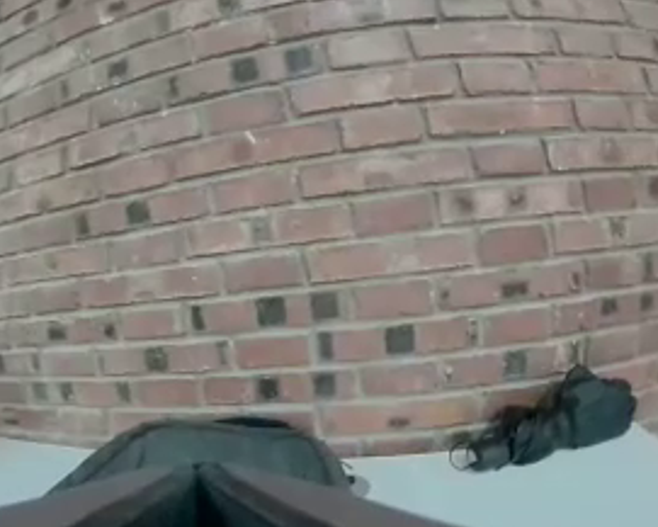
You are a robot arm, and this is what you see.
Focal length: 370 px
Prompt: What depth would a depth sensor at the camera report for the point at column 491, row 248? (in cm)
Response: around 54.4 centimetres

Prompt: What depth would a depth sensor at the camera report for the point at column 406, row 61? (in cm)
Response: around 51.7 centimetres

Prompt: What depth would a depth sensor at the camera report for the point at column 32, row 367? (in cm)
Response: around 50.4 centimetres

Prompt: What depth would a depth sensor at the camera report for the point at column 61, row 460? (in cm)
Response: around 47.8 centimetres

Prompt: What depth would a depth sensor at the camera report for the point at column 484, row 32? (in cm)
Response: around 52.3 centimetres

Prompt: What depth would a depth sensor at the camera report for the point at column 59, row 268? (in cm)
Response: around 49.7 centimetres

